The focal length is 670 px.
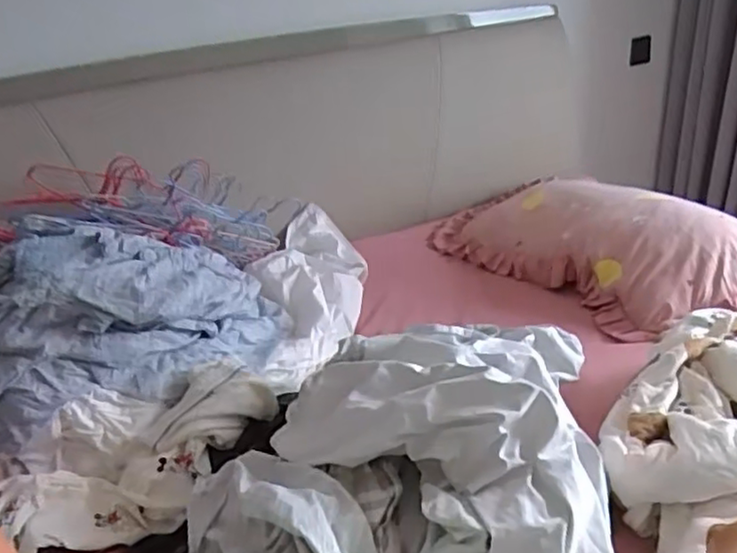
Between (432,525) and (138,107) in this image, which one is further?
(138,107)

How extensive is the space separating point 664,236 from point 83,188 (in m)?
1.124

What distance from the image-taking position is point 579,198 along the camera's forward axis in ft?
4.811

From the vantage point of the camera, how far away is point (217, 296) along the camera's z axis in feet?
3.782

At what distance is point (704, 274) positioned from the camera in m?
1.256

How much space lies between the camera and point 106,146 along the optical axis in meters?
1.474

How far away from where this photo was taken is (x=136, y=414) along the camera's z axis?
41.76 inches

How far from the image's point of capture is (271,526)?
727mm

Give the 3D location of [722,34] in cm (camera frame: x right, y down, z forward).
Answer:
(107.3, -73.5, 196.9)

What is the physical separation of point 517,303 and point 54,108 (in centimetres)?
104.2

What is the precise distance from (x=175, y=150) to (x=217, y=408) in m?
0.755

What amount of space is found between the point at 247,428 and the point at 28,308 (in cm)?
38.7

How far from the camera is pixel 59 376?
1.040 m

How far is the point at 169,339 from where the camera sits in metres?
1.106

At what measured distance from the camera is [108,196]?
4.288 feet

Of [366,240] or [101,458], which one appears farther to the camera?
[366,240]

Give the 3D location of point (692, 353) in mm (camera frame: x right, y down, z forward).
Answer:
(481, 115, 968)

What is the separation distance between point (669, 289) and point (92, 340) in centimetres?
102.7

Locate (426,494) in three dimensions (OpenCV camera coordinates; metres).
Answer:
(0.066, 0.247, 0.755)

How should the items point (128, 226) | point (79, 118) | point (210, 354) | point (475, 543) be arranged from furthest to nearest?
point (79, 118), point (128, 226), point (210, 354), point (475, 543)

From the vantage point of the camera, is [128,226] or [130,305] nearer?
[130,305]

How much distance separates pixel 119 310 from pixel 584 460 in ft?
2.362

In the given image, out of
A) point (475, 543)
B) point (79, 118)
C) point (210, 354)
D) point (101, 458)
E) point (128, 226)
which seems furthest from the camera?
point (79, 118)
